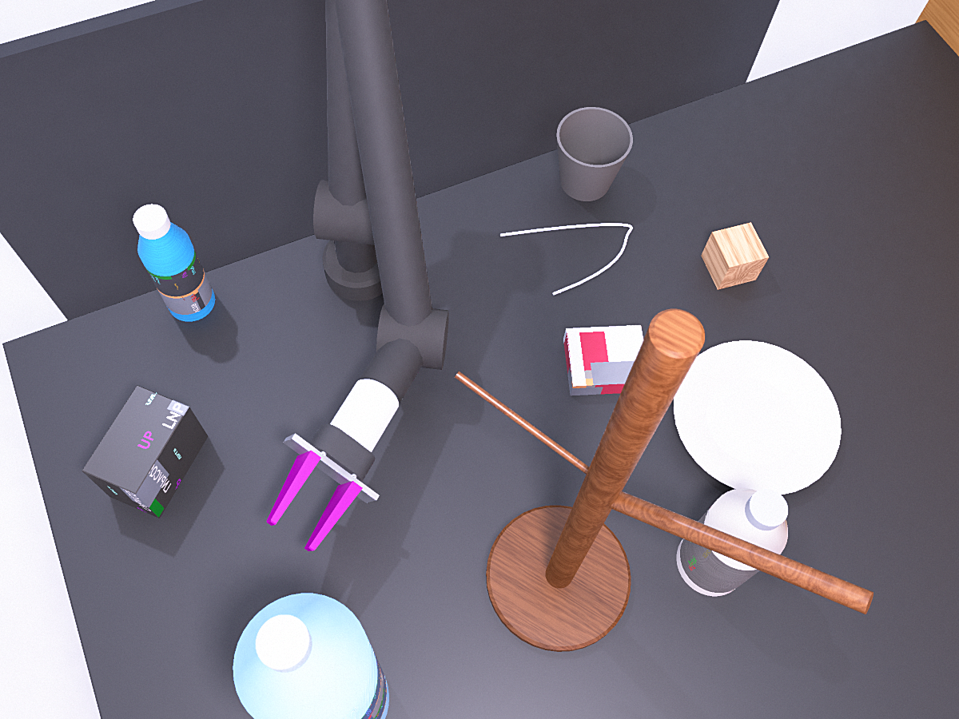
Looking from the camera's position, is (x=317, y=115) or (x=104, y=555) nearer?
(x=104, y=555)

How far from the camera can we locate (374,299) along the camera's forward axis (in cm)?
97.9

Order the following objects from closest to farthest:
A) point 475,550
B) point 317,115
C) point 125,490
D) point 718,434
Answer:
1. point 125,490
2. point 475,550
3. point 718,434
4. point 317,115

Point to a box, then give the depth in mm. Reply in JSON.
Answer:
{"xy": [146, 451], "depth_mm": 815}

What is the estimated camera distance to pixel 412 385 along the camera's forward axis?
937 mm

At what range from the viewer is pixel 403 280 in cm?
83.9

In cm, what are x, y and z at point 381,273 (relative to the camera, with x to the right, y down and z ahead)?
(-9.1, -8.0, 84.8)

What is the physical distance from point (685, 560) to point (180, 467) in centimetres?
48.1

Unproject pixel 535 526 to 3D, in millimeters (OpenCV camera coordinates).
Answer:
(52, 157, 861)

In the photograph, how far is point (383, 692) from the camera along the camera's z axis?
72.4 cm

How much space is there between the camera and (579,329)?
943 millimetres

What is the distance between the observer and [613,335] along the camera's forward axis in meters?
0.94

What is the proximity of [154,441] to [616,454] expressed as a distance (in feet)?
1.56

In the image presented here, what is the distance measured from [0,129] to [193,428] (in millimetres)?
463

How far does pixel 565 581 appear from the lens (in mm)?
813

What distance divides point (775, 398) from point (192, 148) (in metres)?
0.79

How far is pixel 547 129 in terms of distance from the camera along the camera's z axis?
1502mm

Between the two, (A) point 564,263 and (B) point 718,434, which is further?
(A) point 564,263
